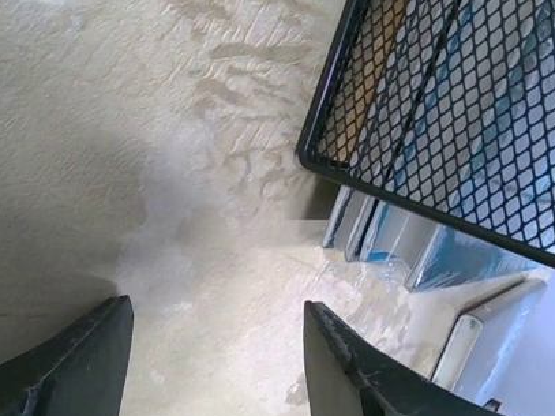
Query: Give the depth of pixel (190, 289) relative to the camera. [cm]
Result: about 16.9 centimetres
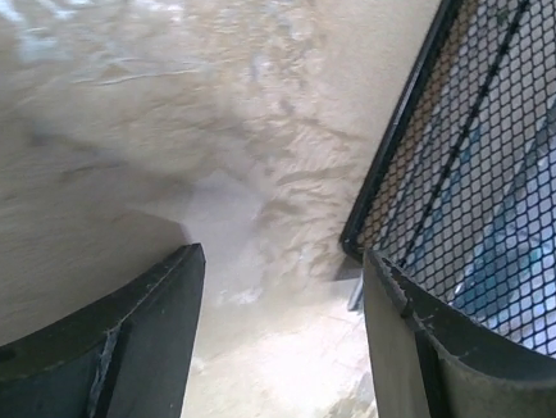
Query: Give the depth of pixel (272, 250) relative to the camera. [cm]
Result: about 18.4 centimetres
